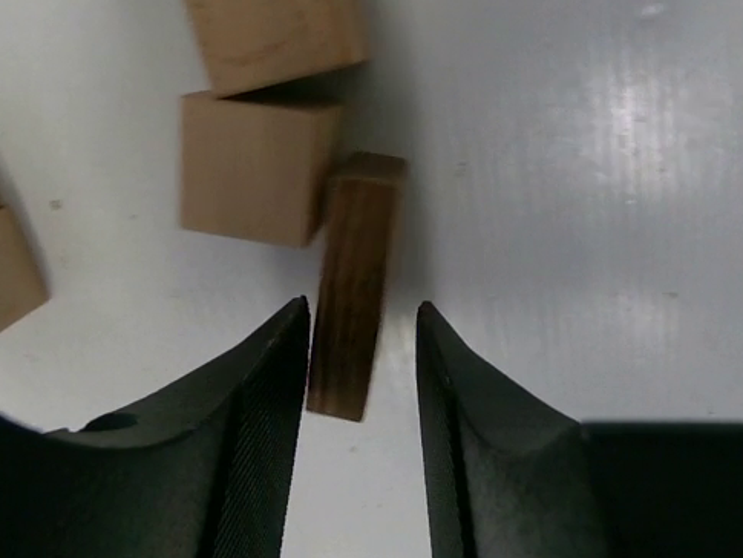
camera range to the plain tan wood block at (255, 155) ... 0.125 m
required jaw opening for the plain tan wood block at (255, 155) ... 0.030 m
